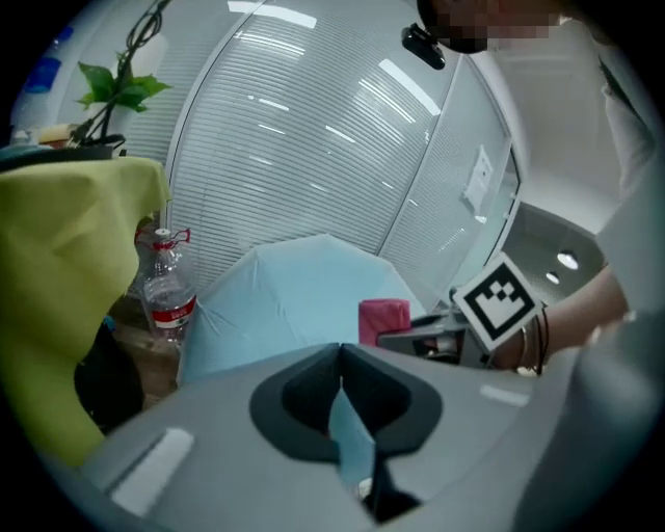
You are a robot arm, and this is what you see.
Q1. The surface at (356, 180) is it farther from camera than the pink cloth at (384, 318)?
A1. Yes.

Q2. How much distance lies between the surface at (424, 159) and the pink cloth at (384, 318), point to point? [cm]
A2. 98.2 cm.

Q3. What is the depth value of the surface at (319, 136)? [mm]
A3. 550 mm.

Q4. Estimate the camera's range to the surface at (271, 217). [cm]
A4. 65.8 cm.

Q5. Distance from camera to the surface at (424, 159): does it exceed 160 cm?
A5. No.

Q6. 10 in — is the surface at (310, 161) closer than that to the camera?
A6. No.

